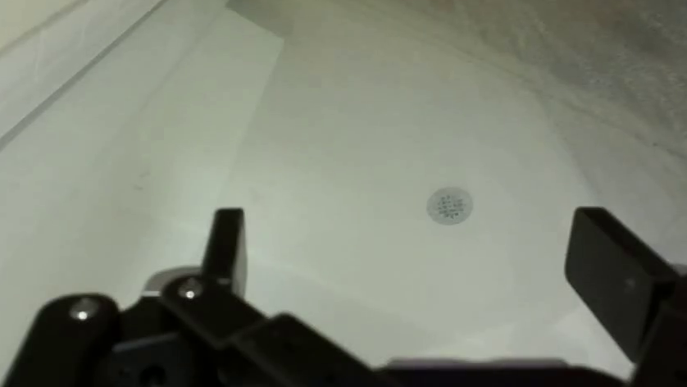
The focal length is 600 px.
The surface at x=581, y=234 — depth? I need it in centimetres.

It's about 16.1 cm away.

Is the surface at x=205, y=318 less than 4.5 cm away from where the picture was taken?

no

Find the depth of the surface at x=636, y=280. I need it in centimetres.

Depth: 13.6 cm.

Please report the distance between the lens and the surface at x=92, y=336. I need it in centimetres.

Close to 9.8 cm.

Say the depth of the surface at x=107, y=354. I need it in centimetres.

Roughly 10.2 cm from the viewpoint.

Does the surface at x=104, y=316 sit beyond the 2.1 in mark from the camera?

yes

